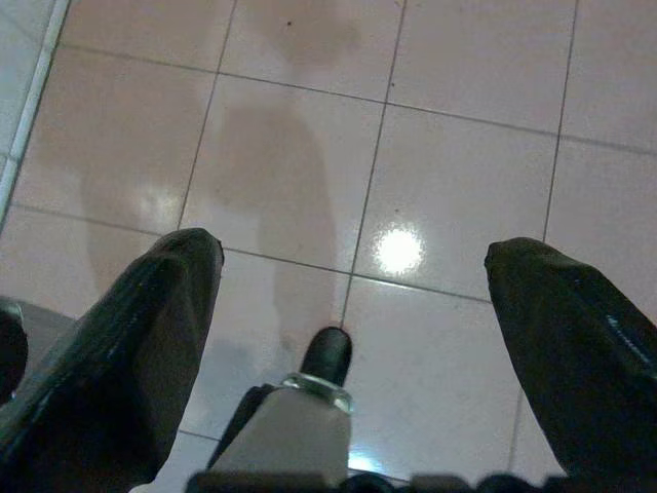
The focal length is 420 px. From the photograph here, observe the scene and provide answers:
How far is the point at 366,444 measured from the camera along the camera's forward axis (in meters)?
0.620

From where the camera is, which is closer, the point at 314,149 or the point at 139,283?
the point at 139,283

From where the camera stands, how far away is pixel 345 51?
27.84 inches

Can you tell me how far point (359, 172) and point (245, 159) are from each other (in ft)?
0.622

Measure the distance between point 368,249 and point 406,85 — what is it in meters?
0.280

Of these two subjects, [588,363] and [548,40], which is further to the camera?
[548,40]

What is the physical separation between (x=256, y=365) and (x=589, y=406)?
24.60 inches

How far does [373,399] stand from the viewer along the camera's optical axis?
63.0 centimetres

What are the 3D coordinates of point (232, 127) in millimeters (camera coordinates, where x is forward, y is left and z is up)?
(700, 160, 191)

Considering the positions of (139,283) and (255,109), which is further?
(255,109)

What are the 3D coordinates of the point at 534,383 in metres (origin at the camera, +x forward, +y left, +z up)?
(0.081, -0.040, -0.028)

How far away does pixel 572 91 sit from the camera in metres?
0.688

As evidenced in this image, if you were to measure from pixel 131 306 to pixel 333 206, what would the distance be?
0.613 metres

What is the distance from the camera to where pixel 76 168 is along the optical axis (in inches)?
27.47

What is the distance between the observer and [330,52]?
70.8 centimetres

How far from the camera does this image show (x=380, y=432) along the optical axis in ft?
2.043

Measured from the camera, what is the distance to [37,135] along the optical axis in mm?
702

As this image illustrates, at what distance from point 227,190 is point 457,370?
0.459 metres

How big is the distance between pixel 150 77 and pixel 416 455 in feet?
2.439

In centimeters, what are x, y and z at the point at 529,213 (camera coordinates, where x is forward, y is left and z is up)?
(66.3, -31.9, 4.6)

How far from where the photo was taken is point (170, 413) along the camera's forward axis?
75 millimetres
